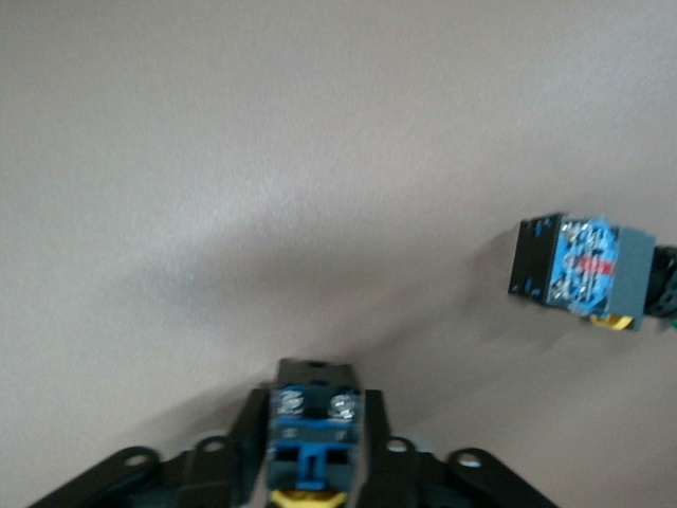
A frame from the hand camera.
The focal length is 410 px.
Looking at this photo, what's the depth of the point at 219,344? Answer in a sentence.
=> Seen from the camera, the point at 219,344 lies at a depth of 15.9 cm.
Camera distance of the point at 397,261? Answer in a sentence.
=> The point at 397,261 appears at a camera distance of 16.7 cm.
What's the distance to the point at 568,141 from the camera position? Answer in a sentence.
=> As far as I can tell, the point at 568,141 is 17.4 cm from the camera.
